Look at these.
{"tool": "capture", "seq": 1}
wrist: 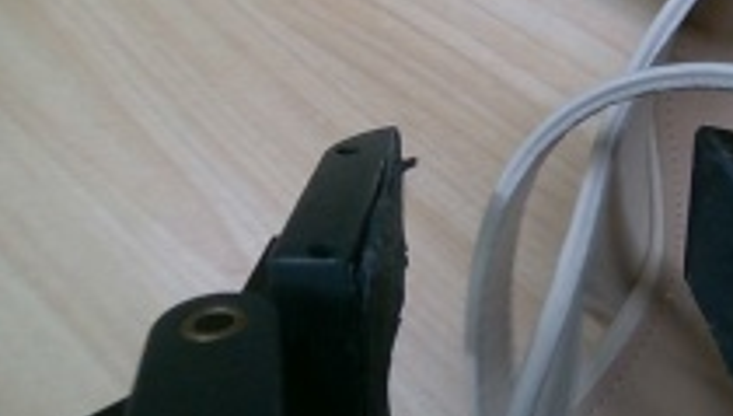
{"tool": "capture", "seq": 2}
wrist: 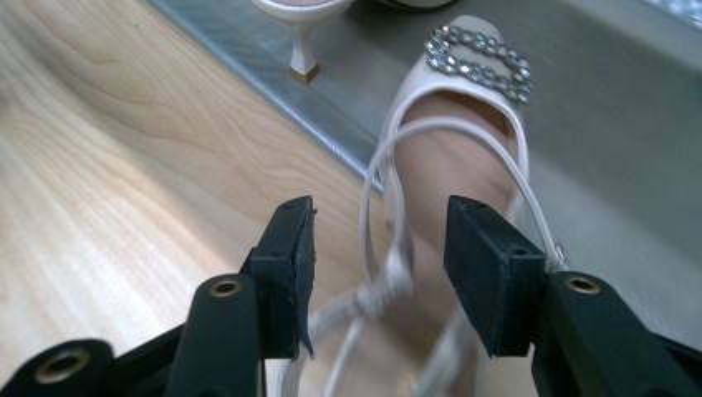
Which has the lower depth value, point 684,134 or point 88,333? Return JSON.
{"value": "point 88,333"}
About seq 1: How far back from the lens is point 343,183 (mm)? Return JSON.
{"value_mm": 89}
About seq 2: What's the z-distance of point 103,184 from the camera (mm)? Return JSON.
{"value_mm": 217}
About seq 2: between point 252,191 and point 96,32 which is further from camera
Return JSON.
{"value": "point 96,32"}
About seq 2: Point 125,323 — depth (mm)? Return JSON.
{"value_mm": 187}
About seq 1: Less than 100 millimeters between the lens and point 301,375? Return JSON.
{"value": true}
